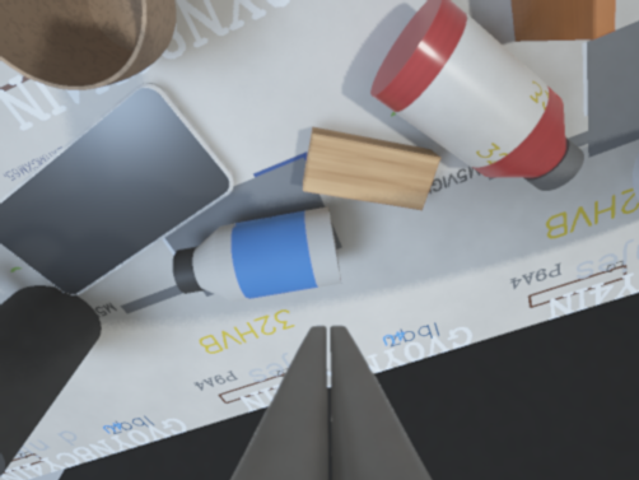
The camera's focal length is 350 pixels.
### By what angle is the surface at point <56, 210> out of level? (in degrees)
approx. 0°

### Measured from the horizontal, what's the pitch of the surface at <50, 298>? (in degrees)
approx. 90°

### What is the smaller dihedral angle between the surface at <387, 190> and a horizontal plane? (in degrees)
approx. 0°

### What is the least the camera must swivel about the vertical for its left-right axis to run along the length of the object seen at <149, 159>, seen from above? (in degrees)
approx. 33°

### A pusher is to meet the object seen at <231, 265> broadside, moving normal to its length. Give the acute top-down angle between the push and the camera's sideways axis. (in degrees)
approx. 83°

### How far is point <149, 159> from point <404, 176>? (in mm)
approx. 155 mm

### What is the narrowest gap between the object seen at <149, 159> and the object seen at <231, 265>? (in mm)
approx. 14 mm

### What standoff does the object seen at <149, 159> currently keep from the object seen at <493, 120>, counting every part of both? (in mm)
approx. 98 mm

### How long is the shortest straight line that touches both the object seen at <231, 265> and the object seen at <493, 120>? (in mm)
approx. 67 mm

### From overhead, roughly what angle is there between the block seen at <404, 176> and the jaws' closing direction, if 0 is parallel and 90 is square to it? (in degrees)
approx. 12°

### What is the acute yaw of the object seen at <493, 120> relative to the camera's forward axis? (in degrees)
approx. 55°

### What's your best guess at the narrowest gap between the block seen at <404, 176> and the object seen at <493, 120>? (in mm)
approx. 6 mm

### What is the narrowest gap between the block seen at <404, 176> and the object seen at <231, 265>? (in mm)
approx. 8 mm

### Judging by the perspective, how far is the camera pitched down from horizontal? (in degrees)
approx. 61°

